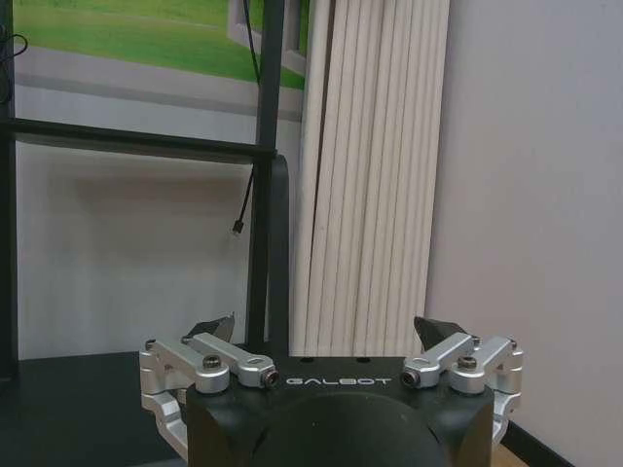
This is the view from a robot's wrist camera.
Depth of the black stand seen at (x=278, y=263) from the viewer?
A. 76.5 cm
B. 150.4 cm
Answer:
A
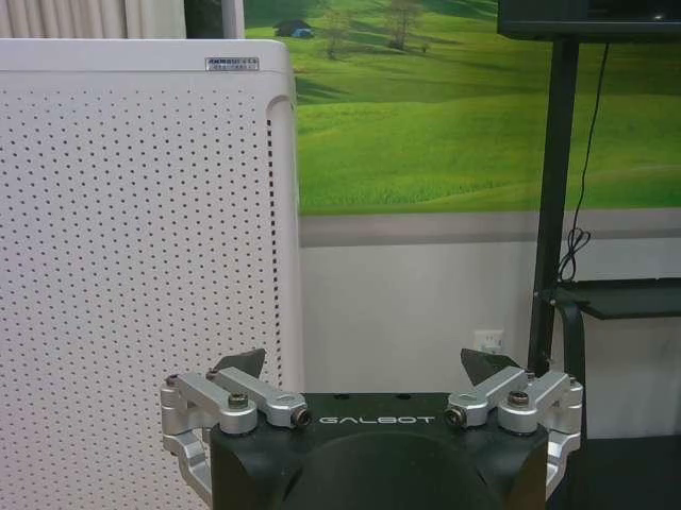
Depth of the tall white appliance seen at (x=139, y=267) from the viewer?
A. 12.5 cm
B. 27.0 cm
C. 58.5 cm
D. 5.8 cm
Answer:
C
